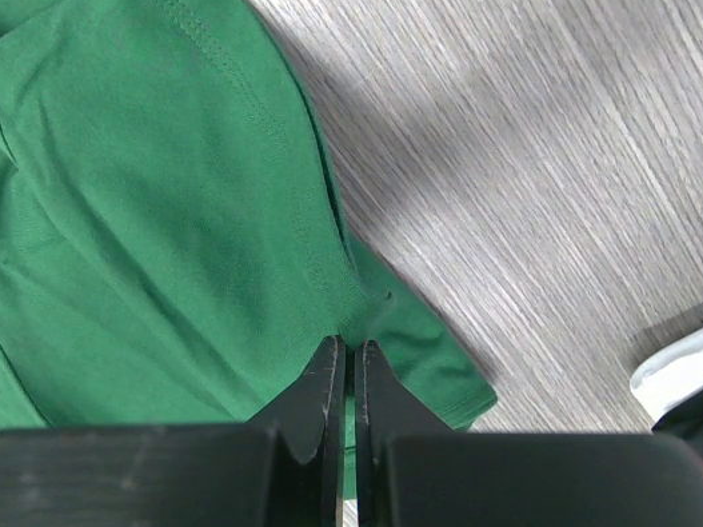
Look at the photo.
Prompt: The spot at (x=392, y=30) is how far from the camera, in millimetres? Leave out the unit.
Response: 199

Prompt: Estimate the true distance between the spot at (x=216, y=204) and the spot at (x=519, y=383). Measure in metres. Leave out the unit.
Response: 0.165

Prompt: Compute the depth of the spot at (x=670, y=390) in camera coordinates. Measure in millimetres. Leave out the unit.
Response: 215

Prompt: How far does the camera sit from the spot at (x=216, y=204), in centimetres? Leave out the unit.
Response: 21.9

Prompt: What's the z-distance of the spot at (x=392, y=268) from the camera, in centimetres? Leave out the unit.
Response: 23.6

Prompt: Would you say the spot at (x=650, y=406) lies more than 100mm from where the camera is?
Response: Yes.

